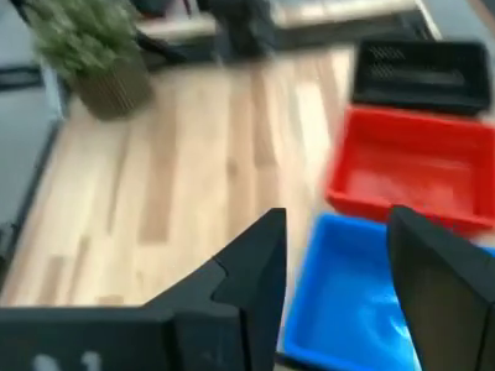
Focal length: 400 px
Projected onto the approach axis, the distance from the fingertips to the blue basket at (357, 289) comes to 197mm.
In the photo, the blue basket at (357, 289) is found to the right of the gripper.
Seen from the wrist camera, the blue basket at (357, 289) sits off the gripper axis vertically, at 182mm down.
